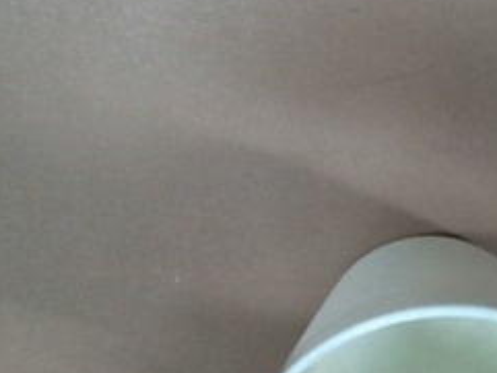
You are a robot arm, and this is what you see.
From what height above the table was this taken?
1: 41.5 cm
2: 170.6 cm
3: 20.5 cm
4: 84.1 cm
3
